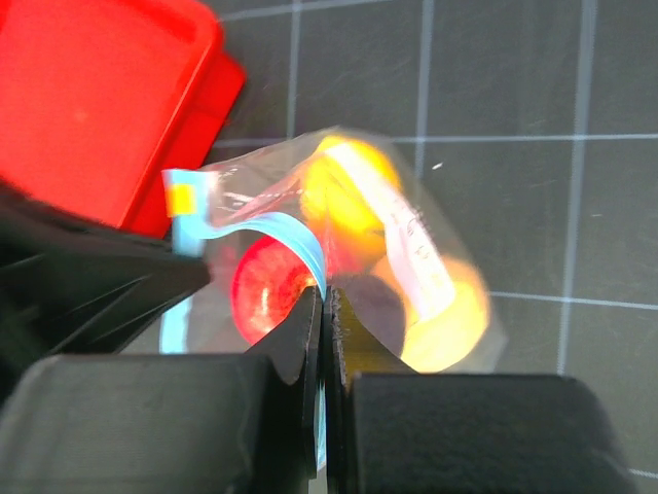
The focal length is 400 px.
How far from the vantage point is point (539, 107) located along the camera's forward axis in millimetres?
272

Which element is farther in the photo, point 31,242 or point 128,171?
point 128,171

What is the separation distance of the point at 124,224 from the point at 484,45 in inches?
11.24

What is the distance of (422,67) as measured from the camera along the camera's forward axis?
0.295 metres

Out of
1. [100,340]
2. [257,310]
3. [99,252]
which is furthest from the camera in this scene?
[257,310]

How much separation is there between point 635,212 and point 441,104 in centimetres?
14.6

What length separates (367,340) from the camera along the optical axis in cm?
9.4

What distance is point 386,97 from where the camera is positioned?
30.3 cm

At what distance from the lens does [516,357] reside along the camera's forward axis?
28.0cm

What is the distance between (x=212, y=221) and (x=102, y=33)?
313 millimetres

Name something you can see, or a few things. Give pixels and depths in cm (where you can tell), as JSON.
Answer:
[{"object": "zipper", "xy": [298, 242], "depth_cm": 15.4}, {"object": "orange ball", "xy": [453, 309]}]

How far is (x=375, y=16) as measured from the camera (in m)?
0.304

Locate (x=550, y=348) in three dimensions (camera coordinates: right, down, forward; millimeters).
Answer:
(150, 69, 273)

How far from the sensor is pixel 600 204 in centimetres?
26.3

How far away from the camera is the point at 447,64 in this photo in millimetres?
290

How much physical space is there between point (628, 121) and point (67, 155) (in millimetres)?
474

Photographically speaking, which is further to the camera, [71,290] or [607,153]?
[607,153]

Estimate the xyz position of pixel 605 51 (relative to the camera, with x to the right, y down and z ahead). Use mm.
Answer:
(179, -127, 260)
